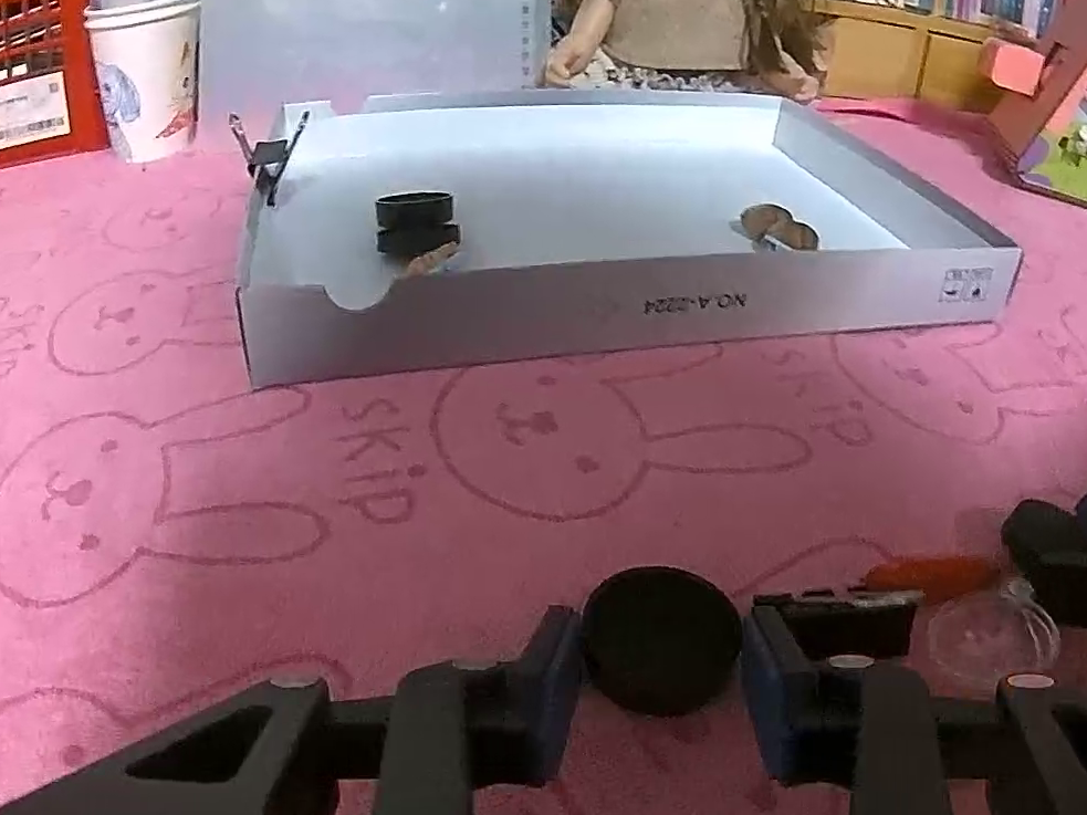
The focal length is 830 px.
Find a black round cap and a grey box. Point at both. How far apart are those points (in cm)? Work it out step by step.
Black round cap: pixel (661, 637), depth ≈ 16.0 cm
Grey box: pixel (601, 208), depth ≈ 37.0 cm
Difference in the image plane ≈ 14.5 cm
Depth difference = 37.0 - 16.0 = 21.0 cm
Straight-line distance = √(difference in the image plane² + depth difference²) = √(14.5² + 21.0²) = 25.5 cm
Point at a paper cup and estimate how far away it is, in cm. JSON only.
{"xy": [146, 48], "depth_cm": 36.2}
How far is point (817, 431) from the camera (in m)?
0.253
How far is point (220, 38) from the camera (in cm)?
39.6
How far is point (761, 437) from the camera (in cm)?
24.8
